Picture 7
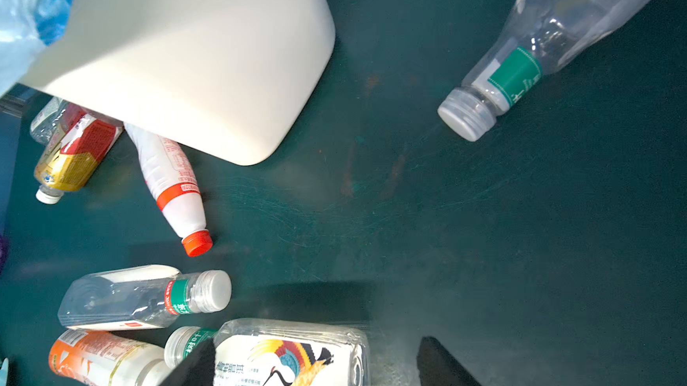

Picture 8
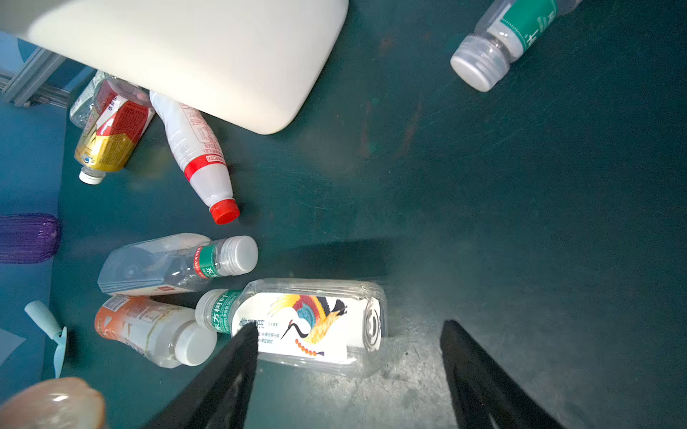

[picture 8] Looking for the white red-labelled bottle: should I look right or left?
left

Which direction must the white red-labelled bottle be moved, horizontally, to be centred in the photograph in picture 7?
right

